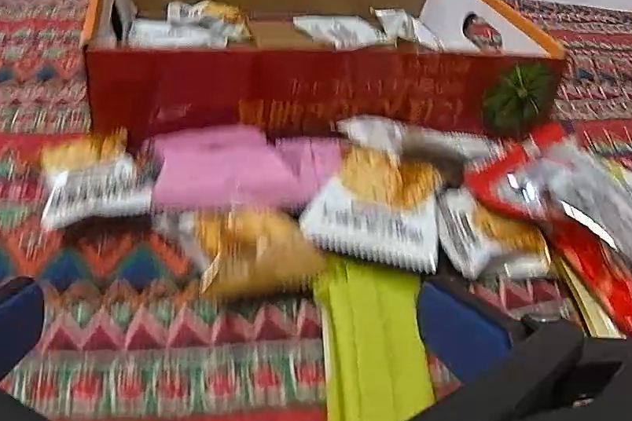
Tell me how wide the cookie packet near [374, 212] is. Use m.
About 0.059 meters.

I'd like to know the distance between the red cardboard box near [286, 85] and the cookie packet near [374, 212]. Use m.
About 0.104 meters.

